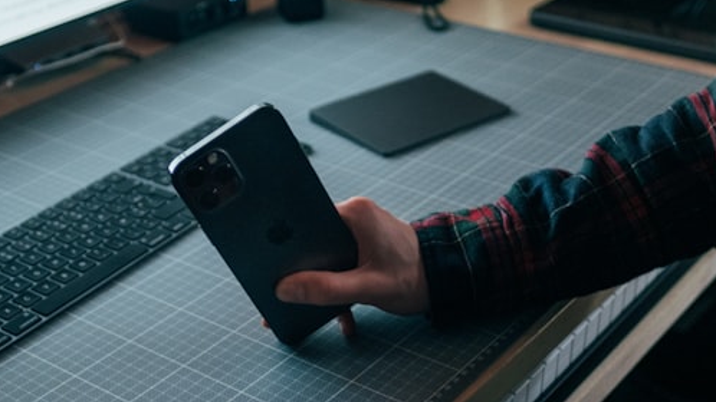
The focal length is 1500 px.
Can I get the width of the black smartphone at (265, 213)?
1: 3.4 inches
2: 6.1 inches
1
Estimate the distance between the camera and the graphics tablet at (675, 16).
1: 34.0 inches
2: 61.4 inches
2
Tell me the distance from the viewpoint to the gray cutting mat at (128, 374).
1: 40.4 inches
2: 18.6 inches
1
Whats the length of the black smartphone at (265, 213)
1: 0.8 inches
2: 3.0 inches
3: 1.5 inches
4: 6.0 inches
4
